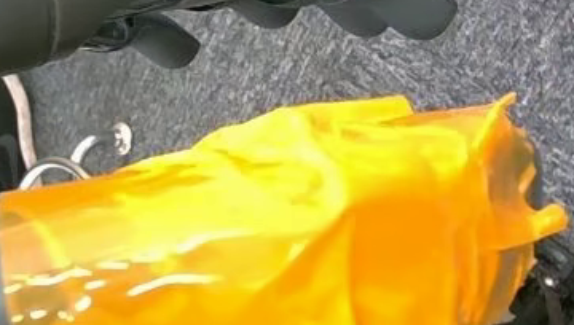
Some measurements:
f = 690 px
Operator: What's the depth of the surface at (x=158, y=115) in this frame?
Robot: 60.1 centimeters
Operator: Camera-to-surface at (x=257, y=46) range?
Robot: 52.9 centimeters
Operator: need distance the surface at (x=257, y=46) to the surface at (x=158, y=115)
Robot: 12.4 centimeters
